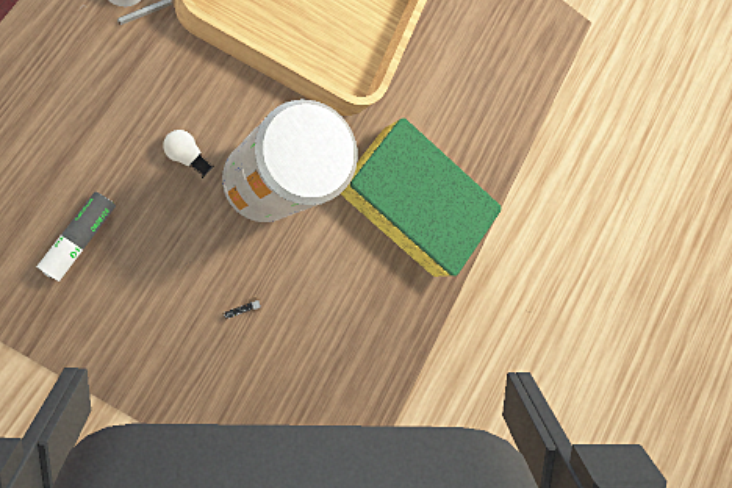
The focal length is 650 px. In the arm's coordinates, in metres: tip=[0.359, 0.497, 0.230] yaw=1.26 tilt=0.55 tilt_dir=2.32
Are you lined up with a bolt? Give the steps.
Bolt: pixel (244, 308)
Going straight down, the gripper lands at: (171, 322)
Offset right in the picture ~ 0.053 m
Offset up in the picture ~ 0.010 m
Picture right, in the arm's axes = (cos(yaw), sin(yaw)) = (cos(1.26), sin(1.26)) = (0.306, 0.952)
Picture up, in the arm's axes = (-sin(yaw), cos(yaw)) = (-0.952, 0.306)
Move = offset right * picture right + offset up * picture up = 0.053 * (0.306, 0.952) + 0.010 * (-0.952, 0.306) = (0.007, 0.054) m
New position = tip + move = (0.359, 0.497) + (0.007, 0.054) = (0.366, 0.551) m
Length of the move = sqrt(0.007**2 + 0.054**2) = 0.054 m
Lined up (within 0.02 m)? 0.054 >= 0.02, so no
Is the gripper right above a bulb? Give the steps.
Bulb: pixel (185, 150)
Going straight down, the gripper lands at: (171, 322)
Offset right in the picture ~ 0.003 m
Offset up in the picture ~ 0.124 m
Picture right, in the arm's axes = (cos(yaw), sin(yaw)) = (cos(1.26), sin(1.26)) = (0.306, 0.952)
Picture up, in the arm's axes = (-sin(yaw), cos(yaw)) = (-0.952, 0.306)
Move = offset right * picture right + offset up * picture up = 0.003 * (0.306, 0.952) + 0.124 * (-0.952, 0.306) = (-0.117, 0.041) m
New position = tip + move = (0.359, 0.497) + (-0.117, 0.041) = (0.242, 0.538) m
Length of the move = sqrt((-0.117)**2 + 0.041**2) = 0.124 m
Lined up (within 0.02 m)? 0.124 >= 0.02, so no
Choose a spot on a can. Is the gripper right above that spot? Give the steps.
Can: pixel (290, 161)
Going straight down, the gripper lands at: (171, 322)
Offset right in the picture ~ 0.055 m
Offset up in the picture ~ 0.101 m
Picture right, in the arm's axes = (cos(yaw), sin(yaw)) = (cos(1.26), sin(1.26)) = (0.306, 0.952)
Picture up, in the arm's axes = (-sin(yaw), cos(yaw)) = (-0.952, 0.306)
Move = offset right * picture right + offset up * picture up = 0.055 * (0.306, 0.952) + 0.101 * (-0.952, 0.306) = (-0.079, 0.083) m
New position = tip + move = (0.359, 0.497) + (-0.079, 0.083) = (0.280, 0.580) m
Length of the move = sqrt((-0.079)**2 + 0.083**2) = 0.115 m
Lined up (within 0.02 m)? 0.115 >= 0.02, so no
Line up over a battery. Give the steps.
Battery: pixel (75, 236)
Going straight down, the gripper lands at: (171, 322)
Offset right in the picture ~ -0.070 m
Offset up in the picture ~ 0.060 m
Picture right, in the arm's axes = (cos(yaw), sin(yaw)) = (cos(1.26), sin(1.26)) = (0.306, 0.952)
Picture up, in the arm's axes = (-sin(yaw), cos(yaw)) = (-0.952, 0.306)
Move = offset right * picture right + offset up * picture up = -0.070 * (0.306, 0.952) + 0.060 * (-0.952, 0.306) = (-0.079, -0.048) m
New position = tip + move = (0.359, 0.497) + (-0.079, -0.048) = (0.280, 0.449) m
Length of the move = sqrt((-0.079)**2 + (-0.048)**2) = 0.092 m
Lined up before moving (within 0.02 m)? 0.092 >= 0.02, so no
